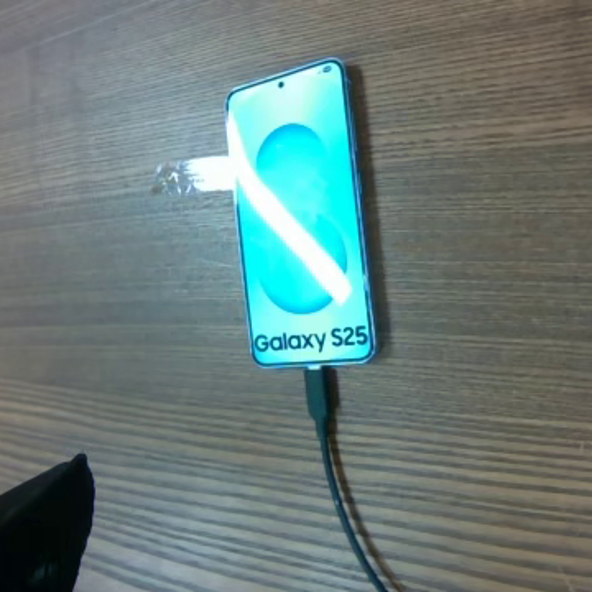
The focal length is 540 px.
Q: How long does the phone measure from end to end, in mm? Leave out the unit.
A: 146
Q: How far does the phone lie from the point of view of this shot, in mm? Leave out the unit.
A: 265
